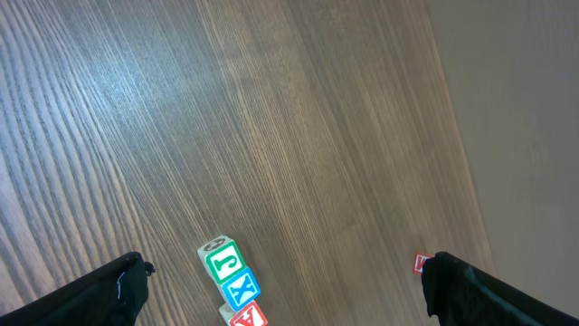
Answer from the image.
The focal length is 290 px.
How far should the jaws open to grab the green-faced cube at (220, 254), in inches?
It measures about 1.2 in.

